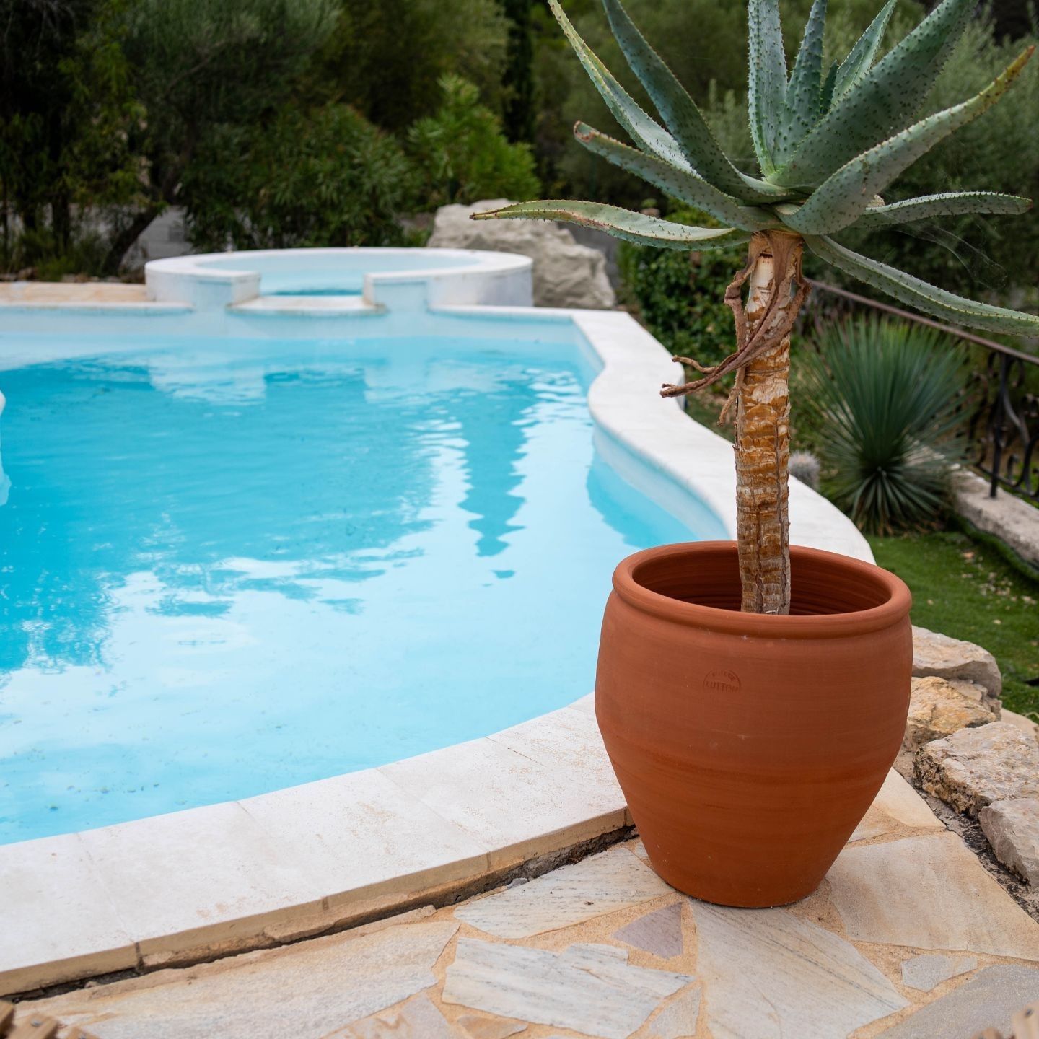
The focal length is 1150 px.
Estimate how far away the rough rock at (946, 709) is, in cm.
311.9
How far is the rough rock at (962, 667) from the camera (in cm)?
346.9
